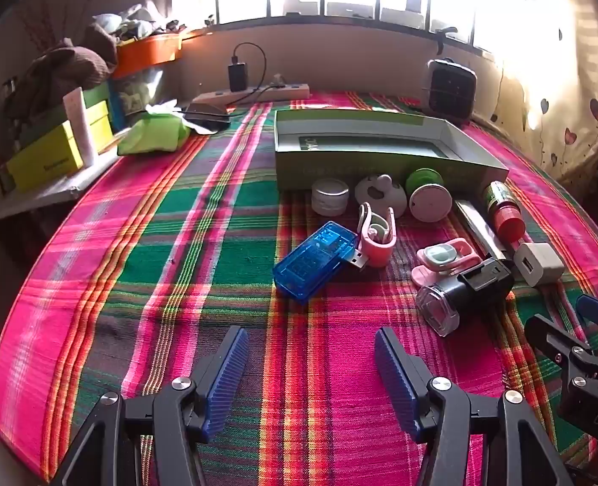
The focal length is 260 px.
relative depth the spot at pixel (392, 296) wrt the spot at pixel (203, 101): -13 in
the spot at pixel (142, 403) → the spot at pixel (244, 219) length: 6 in
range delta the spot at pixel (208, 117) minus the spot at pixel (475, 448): 11 in
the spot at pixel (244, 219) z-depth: 8 in
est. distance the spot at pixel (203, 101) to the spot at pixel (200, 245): 18 in
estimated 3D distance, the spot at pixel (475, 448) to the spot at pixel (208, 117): 18 in
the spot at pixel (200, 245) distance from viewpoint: 7 in
